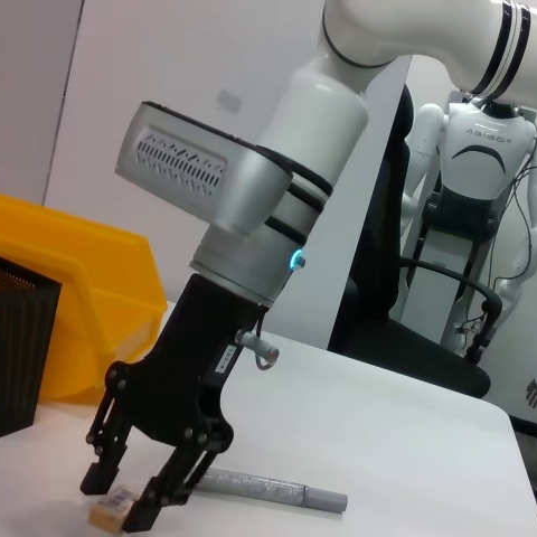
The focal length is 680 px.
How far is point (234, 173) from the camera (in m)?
0.350
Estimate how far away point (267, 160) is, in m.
0.354
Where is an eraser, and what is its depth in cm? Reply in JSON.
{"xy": [113, 509], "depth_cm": 40.5}
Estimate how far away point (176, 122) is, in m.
0.367
